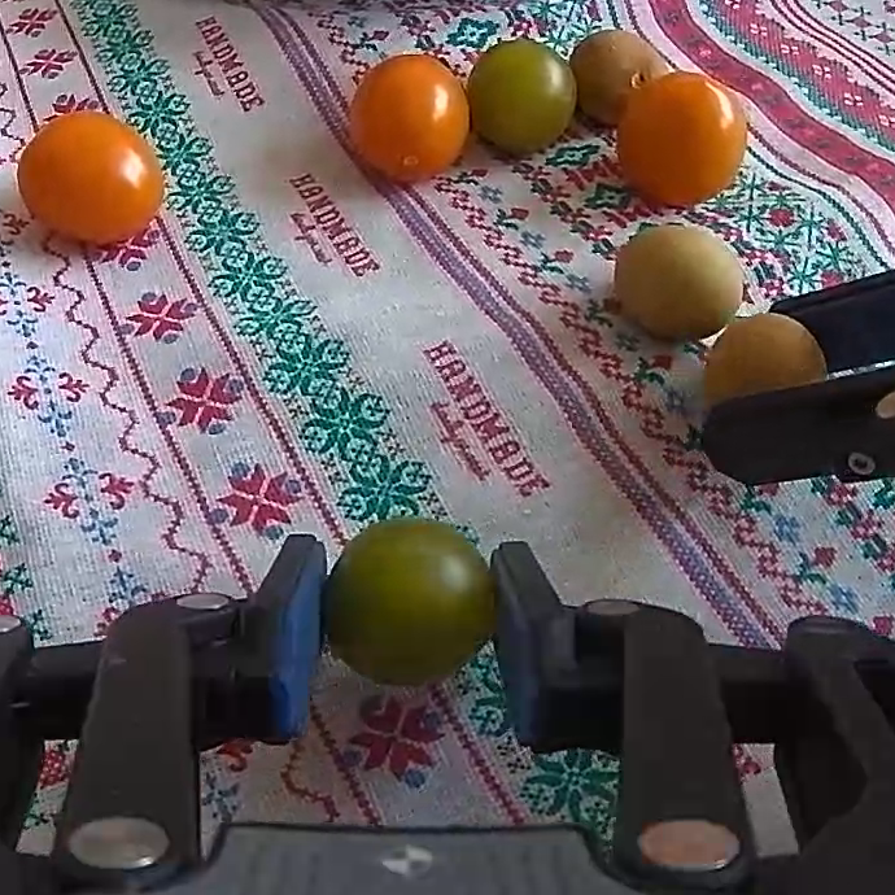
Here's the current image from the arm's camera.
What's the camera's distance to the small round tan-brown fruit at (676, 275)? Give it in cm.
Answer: 20.4
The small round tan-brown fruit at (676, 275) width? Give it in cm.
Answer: 3.0
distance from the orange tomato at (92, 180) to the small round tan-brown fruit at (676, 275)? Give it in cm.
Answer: 13.8
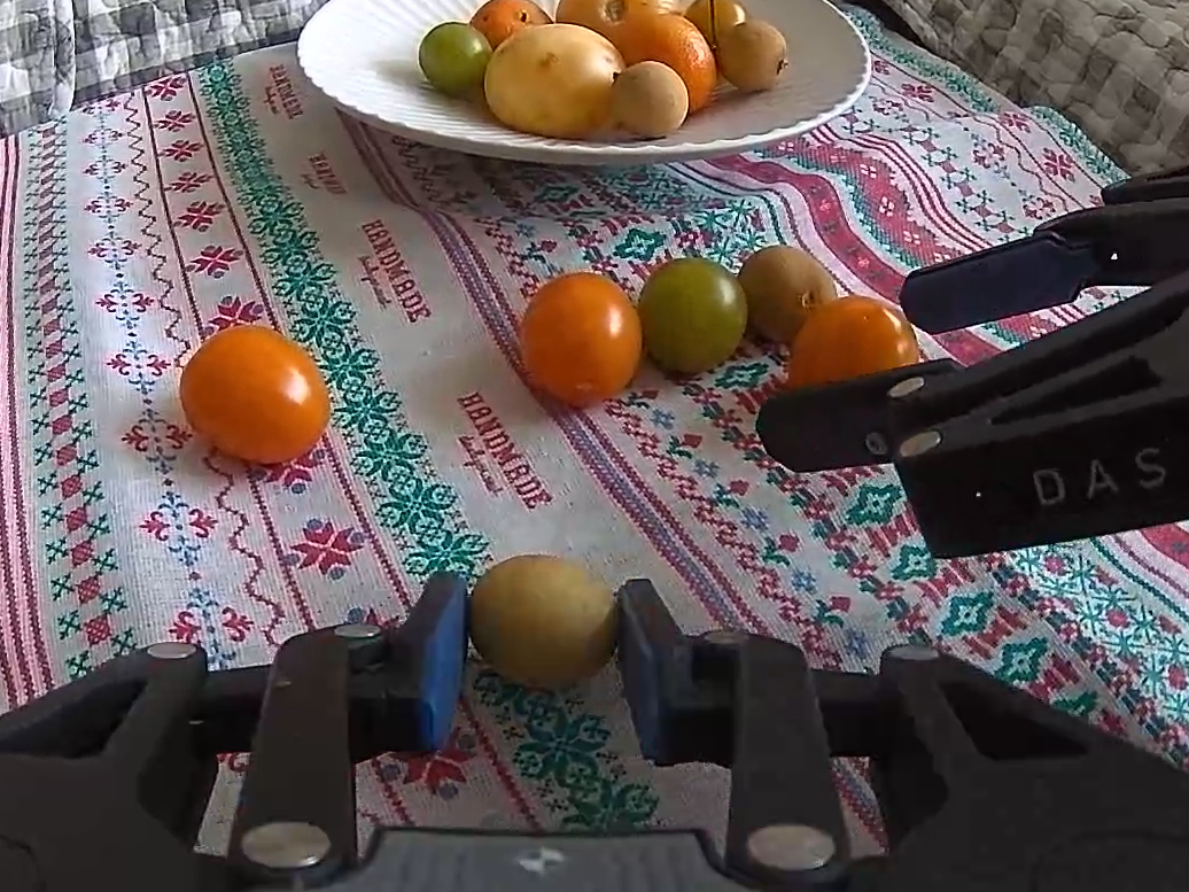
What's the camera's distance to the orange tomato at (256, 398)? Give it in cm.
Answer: 19.2
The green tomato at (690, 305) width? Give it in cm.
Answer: 2.9
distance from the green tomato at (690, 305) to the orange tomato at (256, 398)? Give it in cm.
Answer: 11.1
